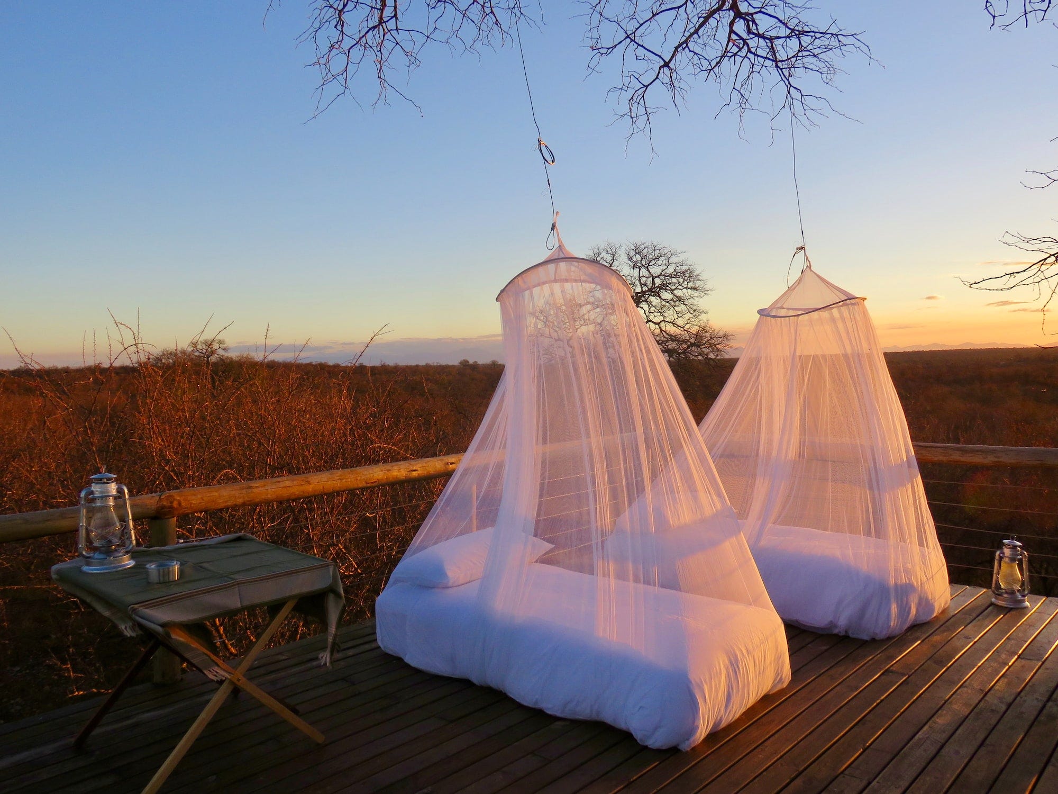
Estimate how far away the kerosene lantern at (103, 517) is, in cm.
241.2
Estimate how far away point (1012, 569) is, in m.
3.830
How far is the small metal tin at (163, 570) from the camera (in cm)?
221.9
